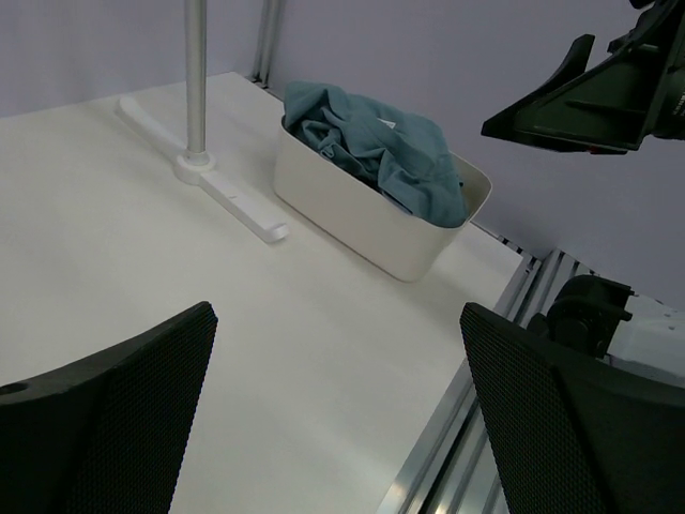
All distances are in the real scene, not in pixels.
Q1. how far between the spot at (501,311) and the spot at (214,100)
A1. Straight line: 63.1 centimeters.

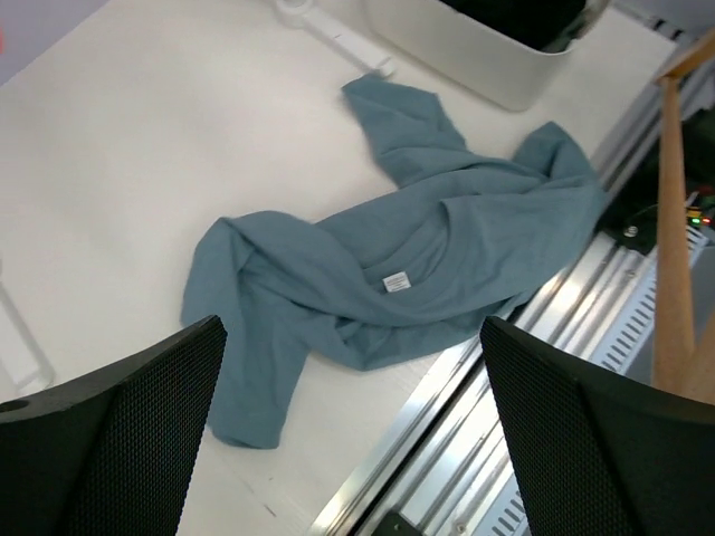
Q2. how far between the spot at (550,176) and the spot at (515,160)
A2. Straight line: 5.7 centimeters.

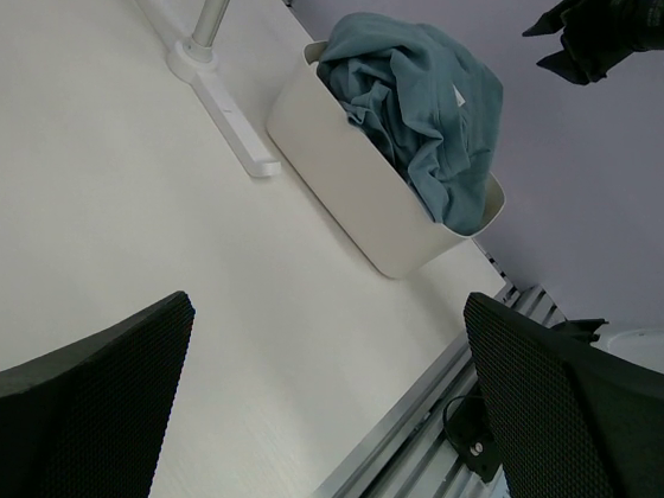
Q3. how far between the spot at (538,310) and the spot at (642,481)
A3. Straight line: 73.1 centimeters.

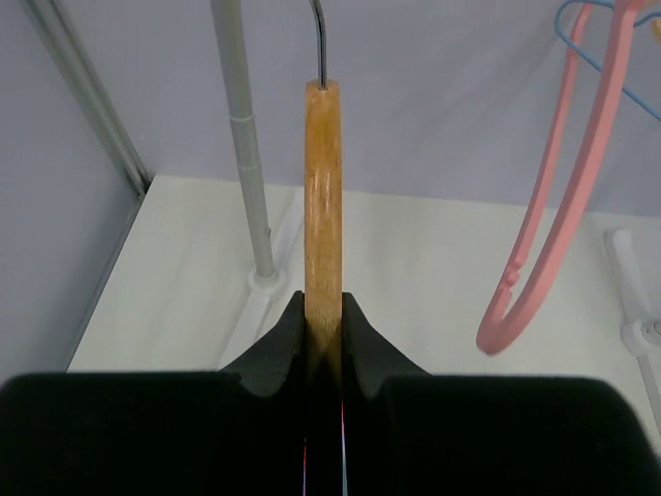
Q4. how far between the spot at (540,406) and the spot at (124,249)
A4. Straight line: 69.6 centimeters.

